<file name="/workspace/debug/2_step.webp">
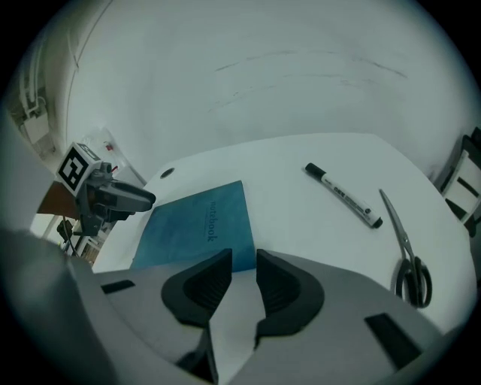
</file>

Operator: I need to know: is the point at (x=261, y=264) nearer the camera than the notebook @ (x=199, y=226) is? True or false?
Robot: True.
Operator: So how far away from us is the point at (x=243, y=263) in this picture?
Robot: 11.8 cm.
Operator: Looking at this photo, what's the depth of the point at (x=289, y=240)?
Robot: 12.3 cm.
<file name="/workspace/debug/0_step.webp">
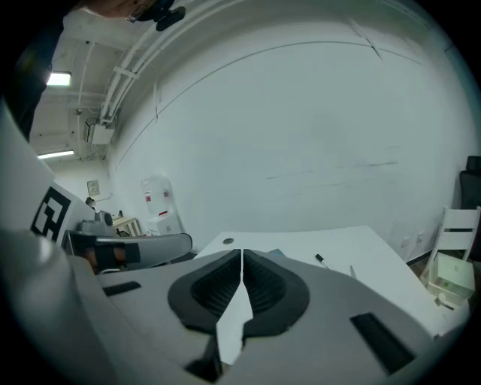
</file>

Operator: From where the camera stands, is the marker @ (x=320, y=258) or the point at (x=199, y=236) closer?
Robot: The marker @ (x=320, y=258).
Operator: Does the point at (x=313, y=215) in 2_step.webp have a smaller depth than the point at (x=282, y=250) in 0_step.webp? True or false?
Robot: True.
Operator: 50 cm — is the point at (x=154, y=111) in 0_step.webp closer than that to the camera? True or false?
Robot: False.
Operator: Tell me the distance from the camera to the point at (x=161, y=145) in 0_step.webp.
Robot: 118.2 cm.
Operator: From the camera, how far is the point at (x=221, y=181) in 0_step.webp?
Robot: 95.2 cm.
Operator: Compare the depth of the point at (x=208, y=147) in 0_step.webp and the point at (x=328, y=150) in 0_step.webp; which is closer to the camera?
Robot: The point at (x=328, y=150) in 0_step.webp.
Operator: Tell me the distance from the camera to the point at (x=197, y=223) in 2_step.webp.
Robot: 15.5 cm.
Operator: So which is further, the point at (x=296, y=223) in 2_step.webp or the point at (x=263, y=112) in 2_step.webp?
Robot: The point at (x=263, y=112) in 2_step.webp.
